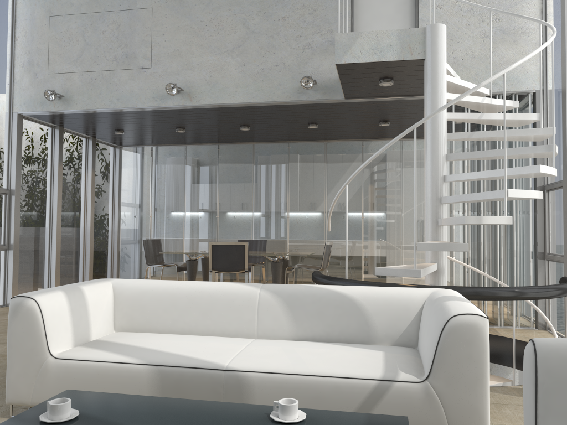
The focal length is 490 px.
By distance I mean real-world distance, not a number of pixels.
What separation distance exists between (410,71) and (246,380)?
3642 mm

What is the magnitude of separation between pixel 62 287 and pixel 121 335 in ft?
1.59

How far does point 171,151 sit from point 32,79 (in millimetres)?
2953

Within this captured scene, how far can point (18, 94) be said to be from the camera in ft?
22.5

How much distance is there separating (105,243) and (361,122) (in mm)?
5306

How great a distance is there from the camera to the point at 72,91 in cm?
670

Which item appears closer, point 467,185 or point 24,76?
point 467,185

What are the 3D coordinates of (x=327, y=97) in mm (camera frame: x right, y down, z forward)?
(540, -1416, 6023)

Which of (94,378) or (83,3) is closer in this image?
(94,378)

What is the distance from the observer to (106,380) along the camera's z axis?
8.68 feet

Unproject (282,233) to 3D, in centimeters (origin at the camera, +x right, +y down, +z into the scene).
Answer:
(-2, 38, 885)

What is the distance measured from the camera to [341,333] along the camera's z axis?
309 cm

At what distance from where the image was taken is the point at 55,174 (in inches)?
304

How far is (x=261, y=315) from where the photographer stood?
3.21 m

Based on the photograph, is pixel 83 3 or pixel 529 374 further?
pixel 83 3

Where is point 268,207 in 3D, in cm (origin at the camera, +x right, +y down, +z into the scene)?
(-28, -9, 895)

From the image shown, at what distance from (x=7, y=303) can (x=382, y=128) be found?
237 inches

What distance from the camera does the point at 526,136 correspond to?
440 centimetres

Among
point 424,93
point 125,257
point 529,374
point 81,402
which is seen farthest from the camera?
point 125,257

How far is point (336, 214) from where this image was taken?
8.71 metres

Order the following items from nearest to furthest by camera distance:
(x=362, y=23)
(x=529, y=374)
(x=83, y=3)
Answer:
(x=529, y=374)
(x=362, y=23)
(x=83, y=3)

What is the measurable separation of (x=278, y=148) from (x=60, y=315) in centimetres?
642

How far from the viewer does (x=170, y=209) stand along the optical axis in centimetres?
931
